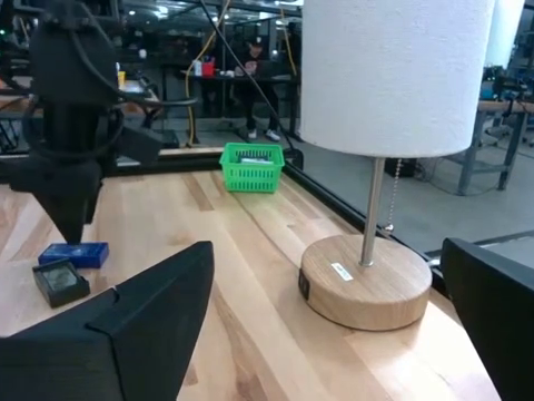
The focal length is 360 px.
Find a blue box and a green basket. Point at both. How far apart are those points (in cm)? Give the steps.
Blue box: pixel (88, 254), depth ≈ 40.0 cm
Green basket: pixel (251, 177), depth ≈ 64.2 cm
Difference in the image plane ≈ 18.0 cm
Depth difference = 64.2 − 40.0 = 24.2 cm
Total distance = √(difference in the image plane² + depth difference²) = √(18.0² + 24.2²) = 30.2 cm
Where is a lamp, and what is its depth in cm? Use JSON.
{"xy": [395, 54], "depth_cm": 25.1}
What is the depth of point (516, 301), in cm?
7.6
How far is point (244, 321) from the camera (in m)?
0.345
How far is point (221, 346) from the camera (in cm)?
31.3
